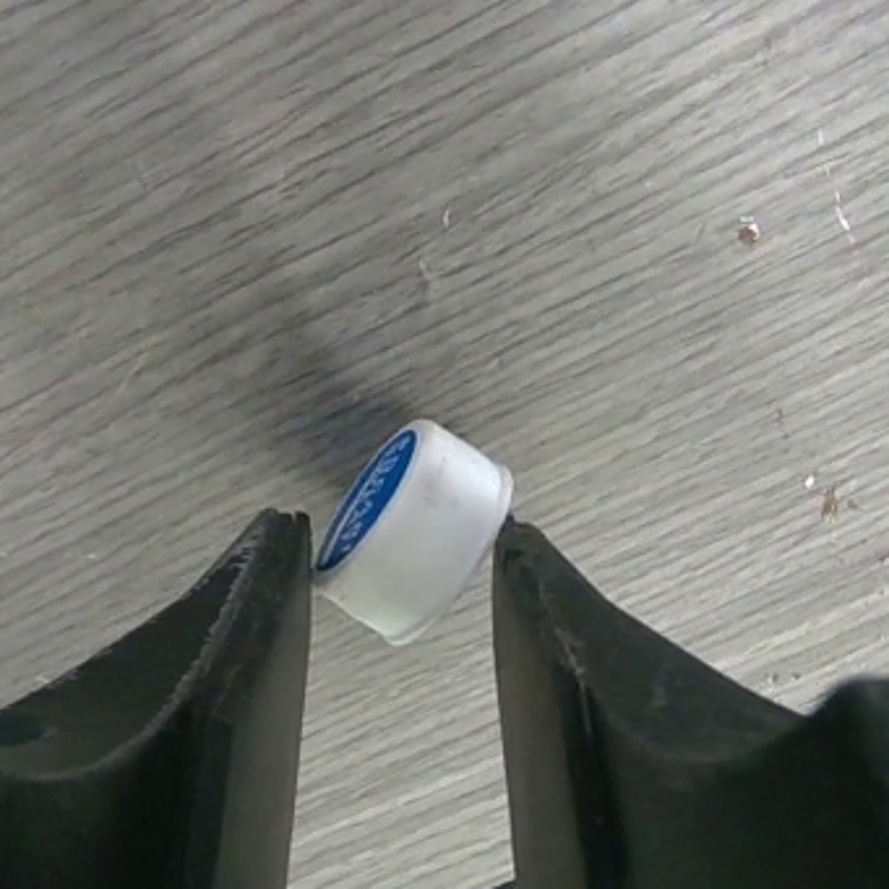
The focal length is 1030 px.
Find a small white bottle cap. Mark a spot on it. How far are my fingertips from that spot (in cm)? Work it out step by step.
Where the fingertips would meet: at (399, 543), depth ~ 14.9 cm
Small white bottle cap: at (415, 522), depth ~ 14.1 cm
Forward = object depth - fingertip depth = 14.1 - 14.9 = -0.8 cm
Right of the fingertips ~ 0.2 cm
Down from the fingertips ~ -0.4 cm
Distance = sqrt(forward**2 + right**2 + down**2) = sqrt((-0.8)**2 + 0.2**2 + (-0.4)**2) = 0.9 cm
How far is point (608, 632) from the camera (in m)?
0.098
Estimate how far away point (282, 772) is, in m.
0.114
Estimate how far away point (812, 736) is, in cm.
3.9
